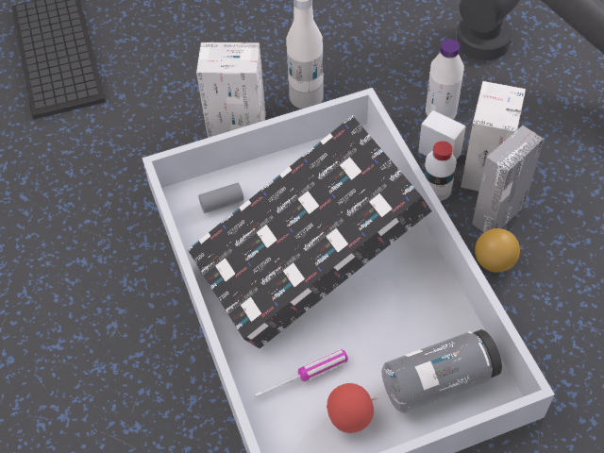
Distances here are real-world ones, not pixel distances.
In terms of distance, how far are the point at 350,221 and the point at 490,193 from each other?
0.758 feet

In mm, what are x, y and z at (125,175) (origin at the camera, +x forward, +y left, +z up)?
(1535, 296, 86)

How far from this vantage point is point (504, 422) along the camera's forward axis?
1.22 m

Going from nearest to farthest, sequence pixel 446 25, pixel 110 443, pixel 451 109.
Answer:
pixel 110 443 → pixel 451 109 → pixel 446 25

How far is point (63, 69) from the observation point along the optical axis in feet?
5.44

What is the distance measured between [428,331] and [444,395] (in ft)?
0.41

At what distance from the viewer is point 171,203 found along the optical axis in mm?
1494

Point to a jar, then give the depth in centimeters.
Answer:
(441, 370), 123.1 centimeters

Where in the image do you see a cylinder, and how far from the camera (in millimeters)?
(221, 197), 1462 millimeters

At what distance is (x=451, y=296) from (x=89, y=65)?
0.79 m

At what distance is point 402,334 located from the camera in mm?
1343

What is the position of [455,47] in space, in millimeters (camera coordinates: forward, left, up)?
(1468, -247, 288)

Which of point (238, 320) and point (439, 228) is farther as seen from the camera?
point (439, 228)

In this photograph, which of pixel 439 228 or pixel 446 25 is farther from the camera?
pixel 446 25

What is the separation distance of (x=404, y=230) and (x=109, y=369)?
1.547 feet

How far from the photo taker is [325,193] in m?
1.32

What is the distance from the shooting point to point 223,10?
69.35 inches

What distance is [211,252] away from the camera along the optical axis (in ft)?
4.46

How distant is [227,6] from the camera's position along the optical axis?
1.77 m
